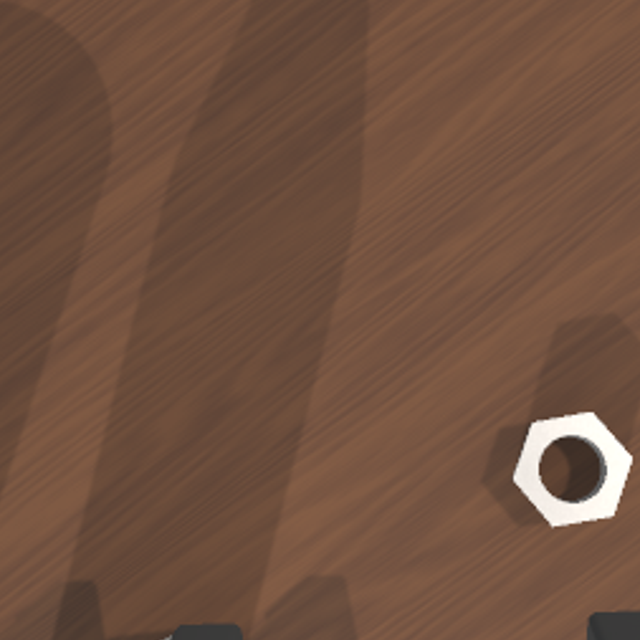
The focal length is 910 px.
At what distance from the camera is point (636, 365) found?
23.0cm

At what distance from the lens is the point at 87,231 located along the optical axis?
0.267 meters

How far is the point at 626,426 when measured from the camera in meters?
0.228

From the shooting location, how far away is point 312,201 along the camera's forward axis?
255 millimetres

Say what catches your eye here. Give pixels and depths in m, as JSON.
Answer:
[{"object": "nut", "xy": [610, 479], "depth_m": 0.214}]
